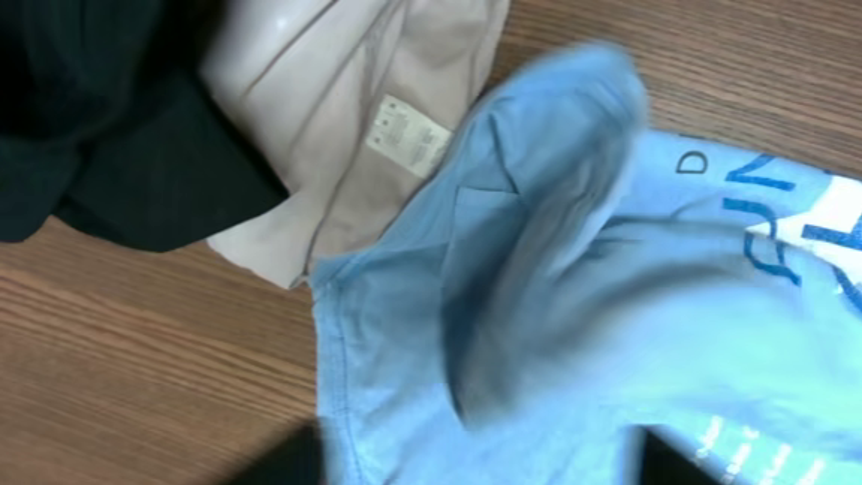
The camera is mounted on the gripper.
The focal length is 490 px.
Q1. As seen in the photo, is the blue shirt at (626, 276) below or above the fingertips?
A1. Above.

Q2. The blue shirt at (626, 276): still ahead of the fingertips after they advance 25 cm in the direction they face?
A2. No.

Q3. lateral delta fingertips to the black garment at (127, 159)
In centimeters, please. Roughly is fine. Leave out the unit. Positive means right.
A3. -11

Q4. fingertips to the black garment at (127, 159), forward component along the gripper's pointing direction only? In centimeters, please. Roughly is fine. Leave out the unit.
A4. 9

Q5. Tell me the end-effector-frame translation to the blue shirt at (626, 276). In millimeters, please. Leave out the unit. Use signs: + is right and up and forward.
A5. 79, -46, 165

